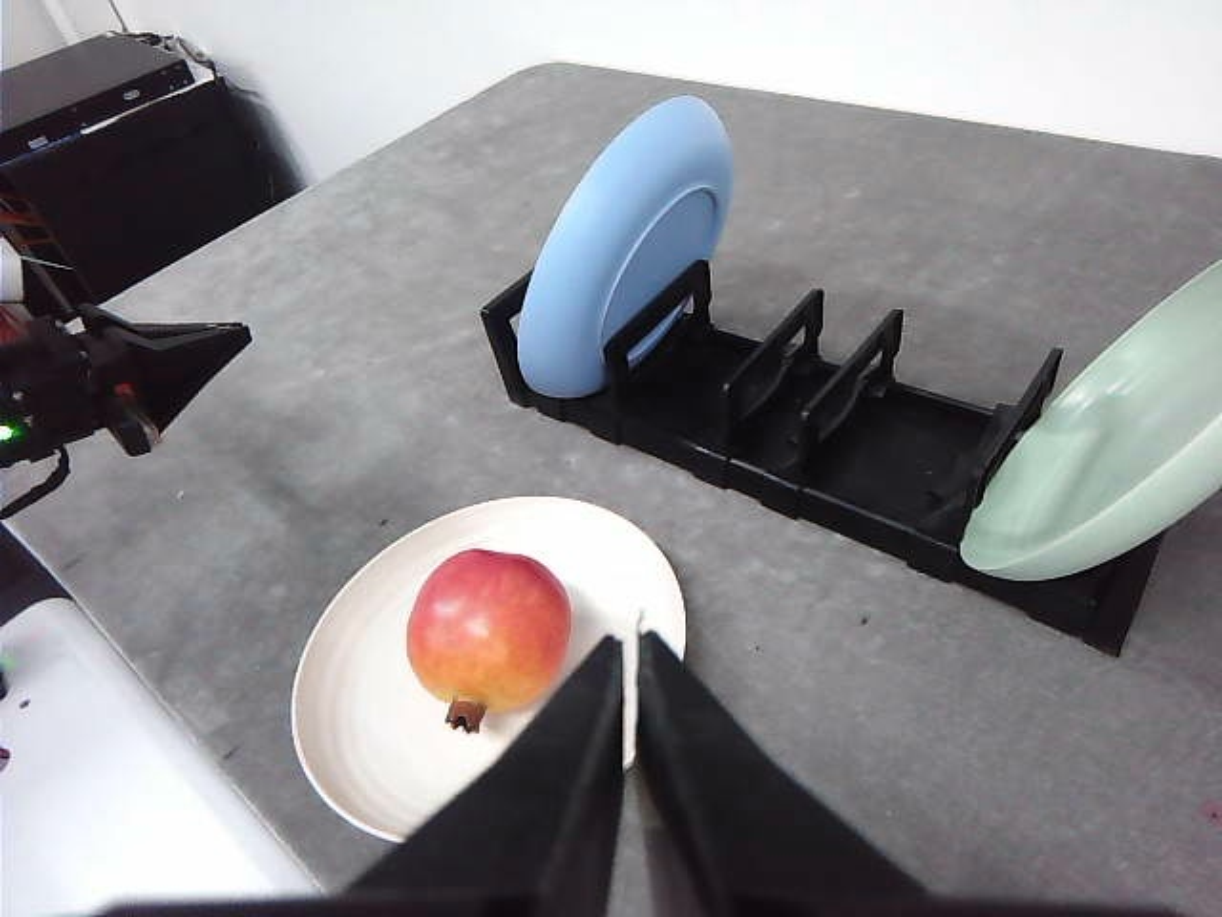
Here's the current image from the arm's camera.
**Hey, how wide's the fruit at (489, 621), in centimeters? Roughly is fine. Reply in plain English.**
The fruit at (489, 621) is approximately 8 cm in width.

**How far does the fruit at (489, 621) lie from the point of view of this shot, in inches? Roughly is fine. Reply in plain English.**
Measured from the camera, the fruit at (489, 621) is 15 in away.

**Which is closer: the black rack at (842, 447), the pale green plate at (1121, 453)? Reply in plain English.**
In the depth comparison of the black rack at (842, 447) and the pale green plate at (1121, 453), the closer one is the pale green plate.

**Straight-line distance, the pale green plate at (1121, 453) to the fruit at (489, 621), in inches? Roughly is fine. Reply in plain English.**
The pale green plate at (1121, 453) and the fruit at (489, 621) are 13 in apart.

